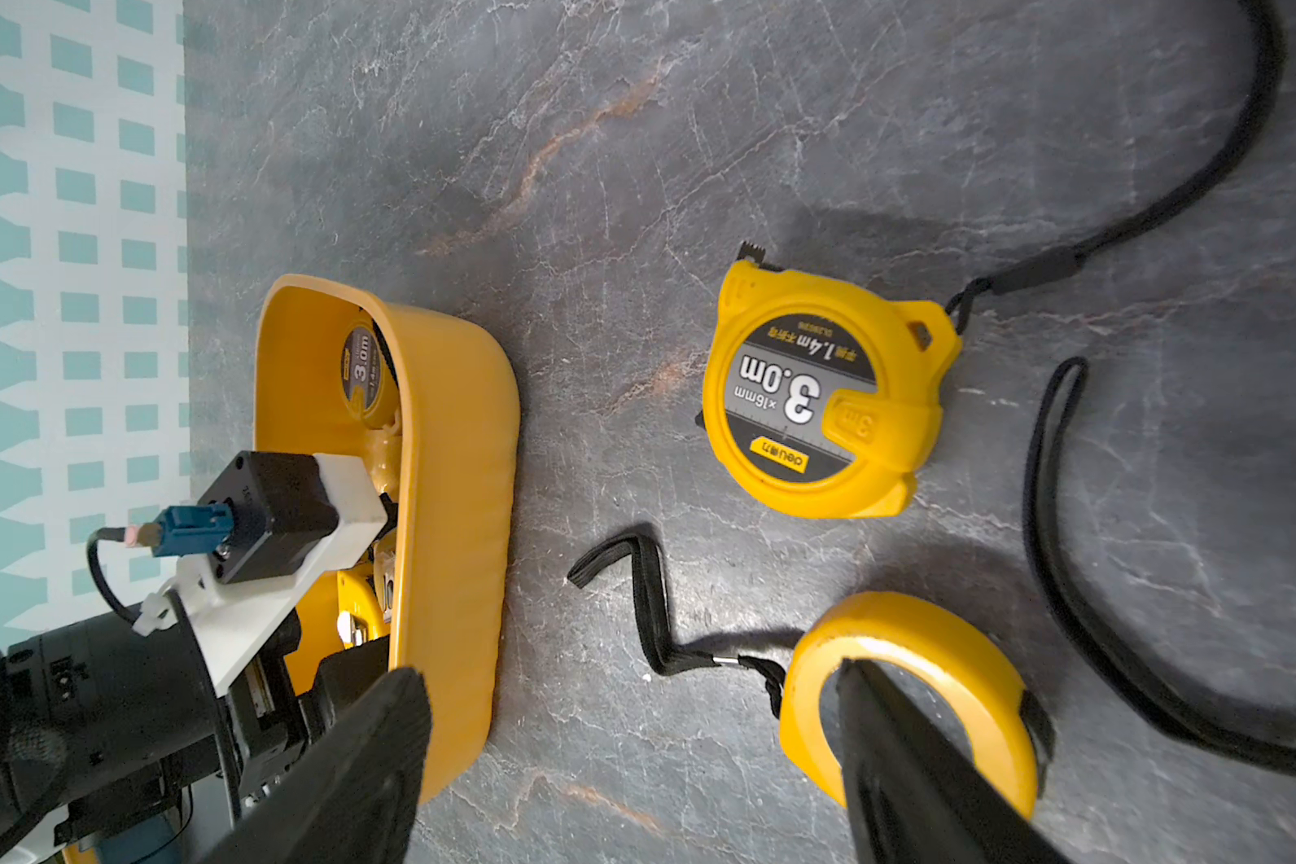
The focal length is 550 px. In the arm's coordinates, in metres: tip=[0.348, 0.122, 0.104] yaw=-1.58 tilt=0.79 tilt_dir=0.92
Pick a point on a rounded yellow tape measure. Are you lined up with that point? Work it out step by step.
Rounded yellow tape measure: at (885, 626)
Going straight down, the gripper lands at: (826, 566)
Error right in the image ≈ 0.023 m
Error up in the image ≈ -0.004 m
Image right, in the arm's axes = (cos(yaw), sin(yaw)) = (cos(-1.58), sin(-1.58)) = (-0.009, -1.000)
Image up, in the arm's axes = (-sin(yaw), cos(yaw)) = (1.000, -0.009)
Move = error right × image right + error up × image up = 0.023 × (-0.009, -1.000) + (-0.004) × (1.000, -0.009) = (-0.004, -0.023) m
Goal = tip + move = (0.348, 0.122) + (-0.004, -0.023) = (0.344, 0.099) m
Distance to move = √((-0.004)² + (-0.023)²) = 0.023 m
Lined up (within 0.02 m)? 0.023 ≥ 0.02, so no
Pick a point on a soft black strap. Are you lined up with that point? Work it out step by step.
Soft black strap: at (635, 545)
Going straight down, the gripper lands at: (826, 566)
Error right in the image ≈ -0.073 m
Error up in the image ≈ -0.006 m, after correcting for the viewing angle (in raw pixels, the point is above the landing spot)
Image right, in the arm's axes = (cos(yaw), sin(yaw)) = (cos(-1.58), sin(-1.58)) = (-0.009, -1.000)
Image up, in the arm's axes = (-sin(yaw), cos(yaw)) = (1.000, -0.009)
Move = error right × image right + error up × image up = -0.073 × (-0.009, -1.000) + (-0.006) × (1.000, -0.009) = (-0.005, 0.073) m
Goal = tip + move = (0.348, 0.122) + (-0.005, 0.073) = (0.343, 0.195) m
Distance to move = √((-0.005)² + 0.073²) = 0.073 m
Lined up (within 0.02 m)? 0.073 ≥ 0.02, so no
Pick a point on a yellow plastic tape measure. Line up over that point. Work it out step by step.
Yellow plastic tape measure: at (830, 361)
Going straight down, the gripper lands at: (826, 566)
Error right in the image ≈ 0.011 m
Error up in the image ≈ 0.058 m
Image right, in the arm's axes = (cos(yaw), sin(yaw)) = (cos(-1.58), sin(-1.58)) = (-0.009, -1.000)
Image up, in the arm's axes = (-sin(yaw), cos(yaw)) = (1.000, -0.009)
Move = error right × image right + error up × image up = 0.011 × (-0.009, -1.000) + 0.058 × (1.000, -0.009) = (0.058, -0.012) m
Goal = tip + move = (0.348, 0.122) + (0.058, -0.012) = (0.406, 0.110) m
Distance to move = √(0.058² + (-0.012)²) = 0.059 m
Lined up already (within 0.02 m)? 0.059 ≥ 0.02, so no
